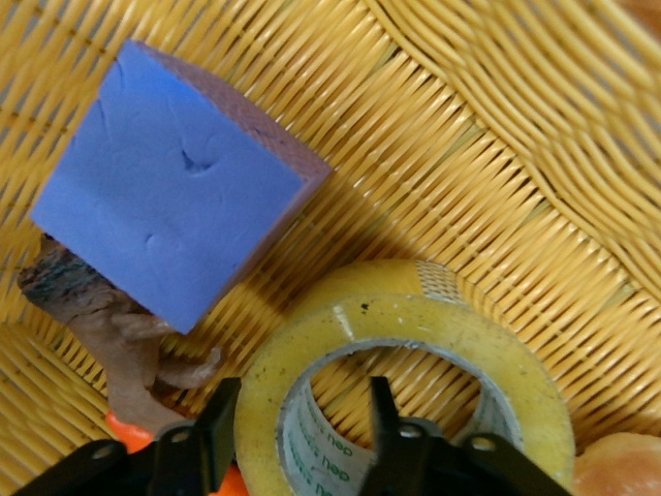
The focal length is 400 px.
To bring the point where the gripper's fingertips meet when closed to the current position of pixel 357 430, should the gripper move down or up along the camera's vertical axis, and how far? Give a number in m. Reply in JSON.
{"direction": "down", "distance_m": 0.026}

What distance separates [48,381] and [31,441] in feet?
0.089

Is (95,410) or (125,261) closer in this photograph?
(125,261)

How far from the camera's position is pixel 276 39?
154 millimetres

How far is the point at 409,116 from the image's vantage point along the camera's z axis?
15.6cm

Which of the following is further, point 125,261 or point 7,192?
point 7,192

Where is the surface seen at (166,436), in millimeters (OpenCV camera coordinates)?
(-47, 53, 113)

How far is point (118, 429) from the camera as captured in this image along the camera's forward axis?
19.0 centimetres

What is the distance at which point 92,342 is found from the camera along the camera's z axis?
167 mm

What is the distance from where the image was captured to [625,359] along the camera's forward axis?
164mm

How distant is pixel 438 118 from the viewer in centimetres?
15.4

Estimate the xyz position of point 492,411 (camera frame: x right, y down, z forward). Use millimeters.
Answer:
(63, 64, 156)

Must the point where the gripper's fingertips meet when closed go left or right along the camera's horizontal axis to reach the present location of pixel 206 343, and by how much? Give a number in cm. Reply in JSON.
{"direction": "left", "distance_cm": 5.0}

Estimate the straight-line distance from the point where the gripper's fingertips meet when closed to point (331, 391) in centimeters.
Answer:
2.7

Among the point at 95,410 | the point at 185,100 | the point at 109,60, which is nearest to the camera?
the point at 185,100

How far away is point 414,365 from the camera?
7.07 inches

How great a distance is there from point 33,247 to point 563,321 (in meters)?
0.234

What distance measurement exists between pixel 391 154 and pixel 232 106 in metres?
0.066

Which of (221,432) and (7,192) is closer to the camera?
(221,432)

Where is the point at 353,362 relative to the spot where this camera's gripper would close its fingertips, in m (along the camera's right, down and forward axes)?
(0.020, -0.008, 0.019)

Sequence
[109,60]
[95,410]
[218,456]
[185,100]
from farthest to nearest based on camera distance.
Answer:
[95,410] > [109,60] > [218,456] > [185,100]

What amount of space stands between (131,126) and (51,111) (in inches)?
2.71

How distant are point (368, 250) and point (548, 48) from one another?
9.5 cm

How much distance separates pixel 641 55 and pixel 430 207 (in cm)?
8.3

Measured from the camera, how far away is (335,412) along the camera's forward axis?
19.0cm

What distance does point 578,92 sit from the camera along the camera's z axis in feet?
0.361

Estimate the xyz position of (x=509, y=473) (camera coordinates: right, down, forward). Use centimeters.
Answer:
(4.2, 5.3, 9.4)
